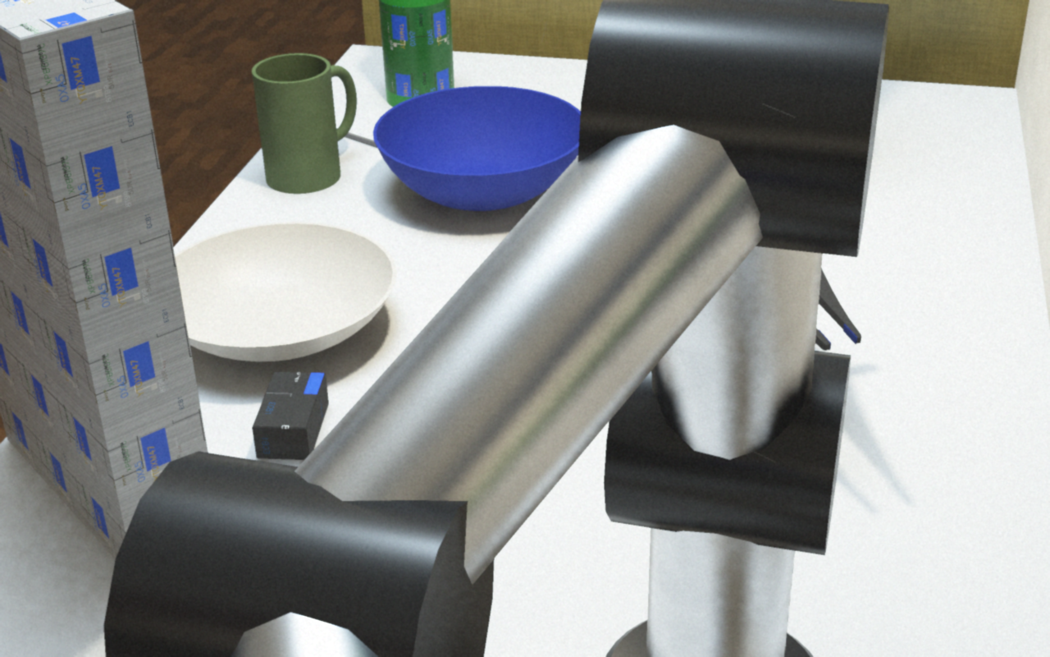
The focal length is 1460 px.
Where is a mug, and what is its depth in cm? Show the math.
Location: (301, 121)
Edges: (300, 54), (318, 190)
Size in pixels = sqrt((318 - 300)^2 + (190 - 54)^2) = 137 px
Actual size ≈ 11.9 cm
Distance = focal length * actual size / size in pixels = 1460 * 11.9 / 137 = 126.8 cm
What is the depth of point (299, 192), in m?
1.260
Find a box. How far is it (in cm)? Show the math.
Location: (290, 415)
Edges: (257, 414), (324, 416)
Size in pixels = sqrt((324 - 257)^2 + (416 - 414)^2) = 67 px
Actual size ≈ 4.5 cm
Distance = focal length * actual size / size in pixels = 1460 * 4.5 / 67 = 98.1 cm
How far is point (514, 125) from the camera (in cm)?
130.3
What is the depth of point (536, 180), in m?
1.177
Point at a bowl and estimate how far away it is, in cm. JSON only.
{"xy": [281, 289], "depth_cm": 111.4}
